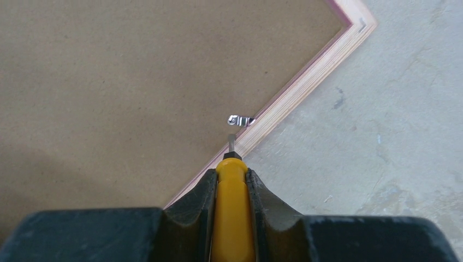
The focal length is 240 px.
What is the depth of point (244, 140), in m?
0.202
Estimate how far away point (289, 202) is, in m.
0.227
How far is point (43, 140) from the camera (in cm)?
18.8
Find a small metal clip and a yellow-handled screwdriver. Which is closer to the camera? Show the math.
Small metal clip: pixel (237, 120), depth: about 19.6 cm
Yellow-handled screwdriver: pixel (232, 232), depth: about 9.0 cm
Compare the depths: 9.0 < 19.6
Answer: yellow-handled screwdriver
